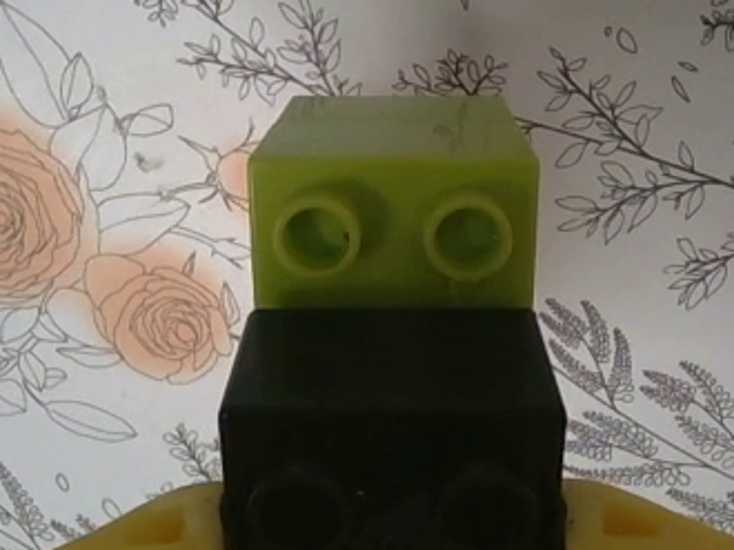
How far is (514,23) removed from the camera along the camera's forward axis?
0.160m

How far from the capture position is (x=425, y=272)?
0.095 m

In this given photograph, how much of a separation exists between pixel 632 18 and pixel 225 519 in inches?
4.72

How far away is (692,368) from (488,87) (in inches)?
2.93

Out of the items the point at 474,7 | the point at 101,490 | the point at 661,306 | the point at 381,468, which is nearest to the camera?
the point at 381,468

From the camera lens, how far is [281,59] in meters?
0.165

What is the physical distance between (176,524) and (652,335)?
12.5 centimetres

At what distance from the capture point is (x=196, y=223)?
7.01 inches

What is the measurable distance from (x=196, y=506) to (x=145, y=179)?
10.1 centimetres

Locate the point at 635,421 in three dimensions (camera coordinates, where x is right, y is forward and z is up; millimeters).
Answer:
(58, 190, -31)

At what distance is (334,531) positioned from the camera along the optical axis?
81 mm

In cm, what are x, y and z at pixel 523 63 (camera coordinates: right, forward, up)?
(3.0, 16.2, 4.0)

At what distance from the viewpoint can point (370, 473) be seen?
0.082m

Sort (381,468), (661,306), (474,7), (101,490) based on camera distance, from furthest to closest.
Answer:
(101,490), (661,306), (474,7), (381,468)

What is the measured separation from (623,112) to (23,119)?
118 millimetres

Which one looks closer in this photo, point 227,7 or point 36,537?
point 227,7

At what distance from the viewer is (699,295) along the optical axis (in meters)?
0.178

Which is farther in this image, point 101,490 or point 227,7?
point 101,490

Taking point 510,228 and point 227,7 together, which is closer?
point 510,228

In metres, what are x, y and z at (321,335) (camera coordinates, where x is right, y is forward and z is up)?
(-0.005, 0.092, -0.006)

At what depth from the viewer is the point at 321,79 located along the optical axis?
16.6cm

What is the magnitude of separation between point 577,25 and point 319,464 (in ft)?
0.360

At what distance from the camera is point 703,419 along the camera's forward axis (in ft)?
0.620
